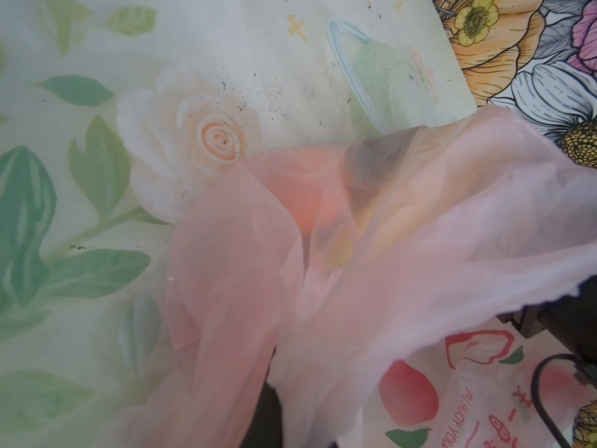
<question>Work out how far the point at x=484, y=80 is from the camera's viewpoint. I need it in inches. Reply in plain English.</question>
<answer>From the lens, the point at x=484, y=80 is about 17.7 inches away.</answer>
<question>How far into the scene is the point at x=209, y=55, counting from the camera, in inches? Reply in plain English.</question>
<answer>From where the picture was taken, the point at x=209, y=55 is about 6.6 inches away.</answer>
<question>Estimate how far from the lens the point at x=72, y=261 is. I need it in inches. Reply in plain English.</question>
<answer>The distance from the camera to the point at x=72, y=261 is 4.5 inches.</answer>
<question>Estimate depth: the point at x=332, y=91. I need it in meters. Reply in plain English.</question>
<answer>The depth of the point at x=332, y=91 is 0.238 meters.</answer>
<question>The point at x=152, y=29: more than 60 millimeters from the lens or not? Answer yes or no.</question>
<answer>Yes.</answer>
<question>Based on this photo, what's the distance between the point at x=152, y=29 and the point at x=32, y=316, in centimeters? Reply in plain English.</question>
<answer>Straight-line distance, the point at x=152, y=29 to the point at x=32, y=316: 15.6 centimeters.</answer>
